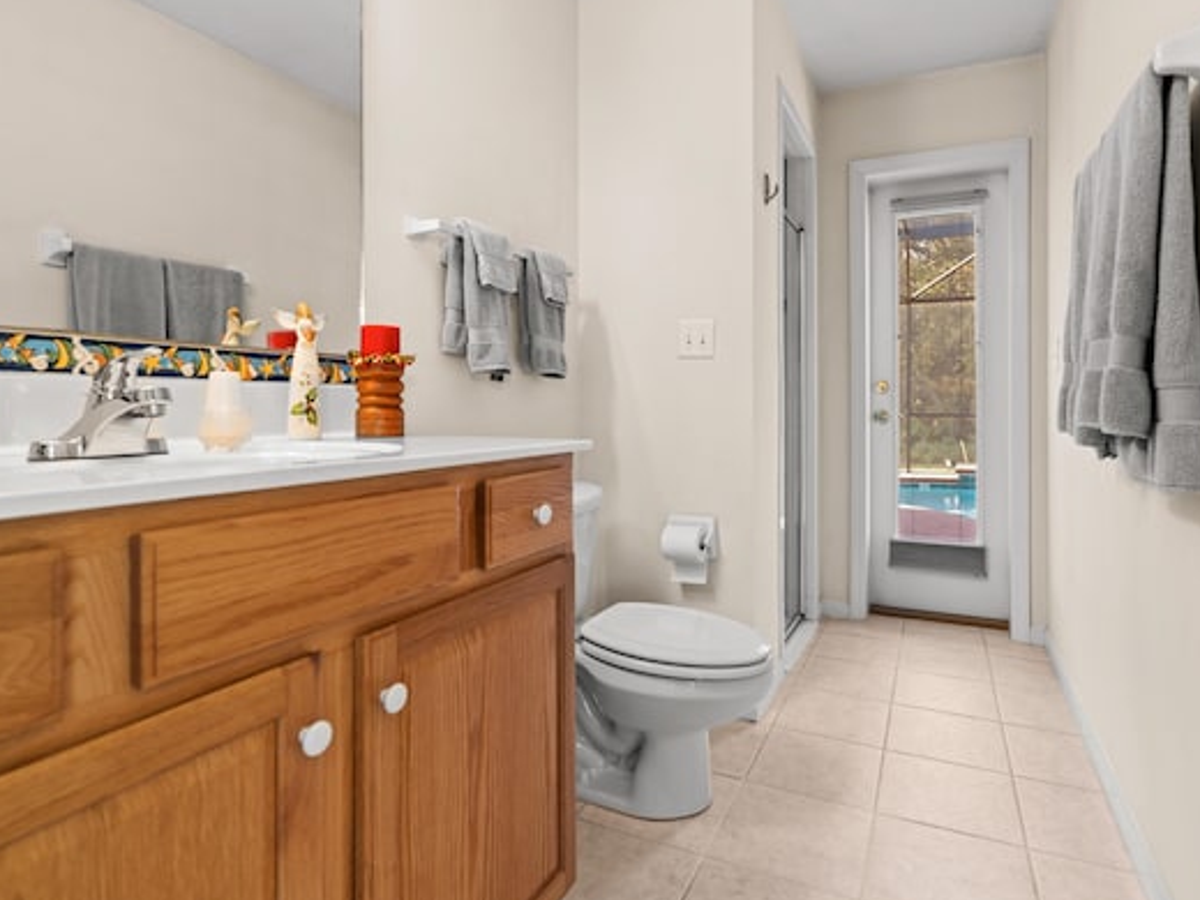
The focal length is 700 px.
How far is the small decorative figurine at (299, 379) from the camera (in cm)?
119.7
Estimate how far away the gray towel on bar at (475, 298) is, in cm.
171.6
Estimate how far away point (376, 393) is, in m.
1.382
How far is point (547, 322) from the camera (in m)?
1.941
